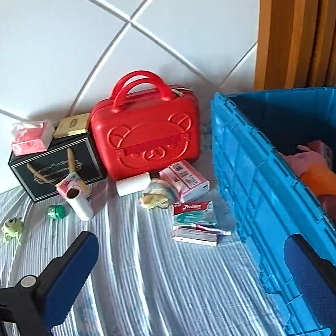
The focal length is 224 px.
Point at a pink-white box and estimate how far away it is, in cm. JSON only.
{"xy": [185, 180], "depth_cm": 60.6}
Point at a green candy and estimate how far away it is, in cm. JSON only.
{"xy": [56, 212], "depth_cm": 56.0}
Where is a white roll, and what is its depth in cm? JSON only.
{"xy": [80, 203], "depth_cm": 53.5}
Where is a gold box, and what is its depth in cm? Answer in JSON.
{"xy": [72, 126], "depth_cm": 58.1}
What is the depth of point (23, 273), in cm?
44.2
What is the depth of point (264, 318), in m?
0.381
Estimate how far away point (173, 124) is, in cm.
58.7
